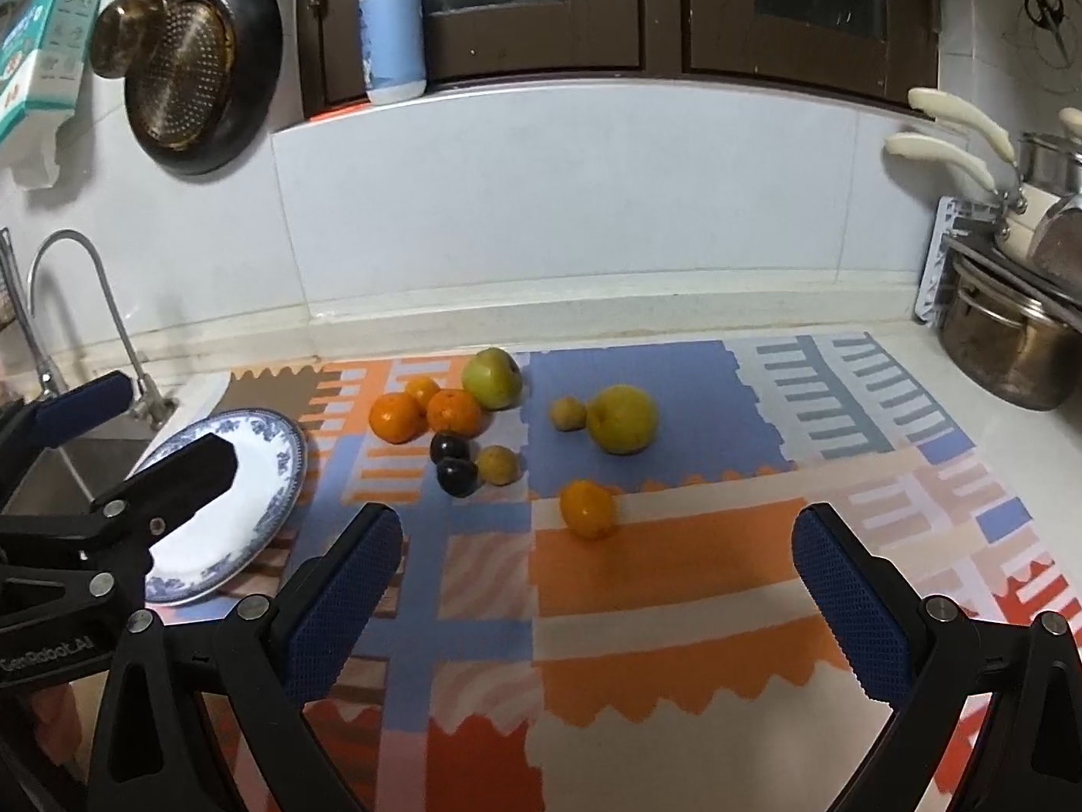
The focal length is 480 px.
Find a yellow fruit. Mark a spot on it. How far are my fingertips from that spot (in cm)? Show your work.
Where the fingertips would meet: pixel (601, 496), depth ≈ 12.9 cm
Yellow fruit: pixel (621, 417), depth ≈ 31.4 cm
Ahead = object depth - fingertip depth = 31.4 - 12.9 = 18.5 cm
Right of the fingertips ≈ 1.5 cm
Down from the fingertips ≈ -0.2 cm
Straight-line distance = sqrt(ahead^2 + right^2 + down^2) = sqrt(18.5^2 + 1.5^2 + (-0.2)^2) = 18.6 cm
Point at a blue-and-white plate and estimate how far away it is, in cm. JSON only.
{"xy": [219, 542], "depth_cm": 24.1}
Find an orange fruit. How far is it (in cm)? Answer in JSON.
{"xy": [395, 417], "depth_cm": 33.4}
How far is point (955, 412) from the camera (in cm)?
35.4
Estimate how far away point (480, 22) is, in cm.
37.3
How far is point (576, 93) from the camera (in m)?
0.366
